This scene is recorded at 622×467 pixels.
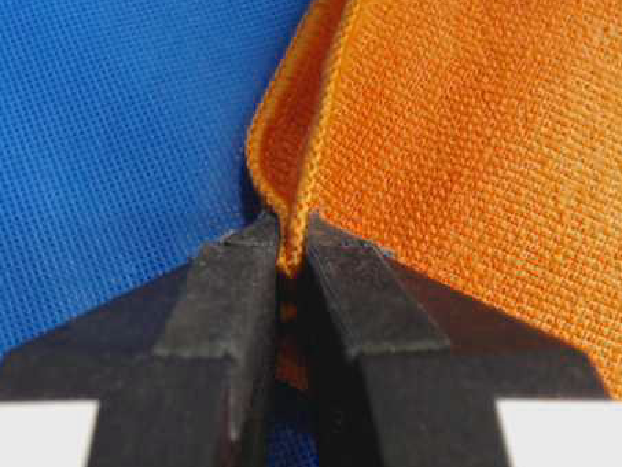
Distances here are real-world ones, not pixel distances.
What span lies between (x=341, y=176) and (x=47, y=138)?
0.058 m

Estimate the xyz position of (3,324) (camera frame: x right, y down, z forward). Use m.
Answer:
(-0.054, 0.016, 0.152)

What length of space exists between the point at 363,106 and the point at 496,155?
0.028 metres

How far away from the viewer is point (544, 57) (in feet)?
0.591

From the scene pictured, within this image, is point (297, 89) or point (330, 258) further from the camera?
point (297, 89)

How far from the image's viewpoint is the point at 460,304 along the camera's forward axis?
0.097 m

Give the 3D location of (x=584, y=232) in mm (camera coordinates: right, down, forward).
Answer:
(52, 0, 171)

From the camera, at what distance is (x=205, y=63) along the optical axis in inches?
6.81

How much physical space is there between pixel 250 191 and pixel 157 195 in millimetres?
18

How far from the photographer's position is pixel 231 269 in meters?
0.114

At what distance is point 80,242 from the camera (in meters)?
0.158

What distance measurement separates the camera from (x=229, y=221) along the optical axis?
162 millimetres

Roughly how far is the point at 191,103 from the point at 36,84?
3.1 centimetres

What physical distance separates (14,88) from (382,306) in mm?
104

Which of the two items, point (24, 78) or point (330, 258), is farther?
point (24, 78)

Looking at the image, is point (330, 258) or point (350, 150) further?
point (350, 150)

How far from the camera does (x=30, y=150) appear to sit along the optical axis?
0.539 ft

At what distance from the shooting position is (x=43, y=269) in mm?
156

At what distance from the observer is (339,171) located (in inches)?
6.77

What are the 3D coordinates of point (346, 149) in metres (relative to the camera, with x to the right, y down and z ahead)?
(0.007, -0.017, 0.173)

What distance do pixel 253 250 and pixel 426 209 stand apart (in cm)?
5.6
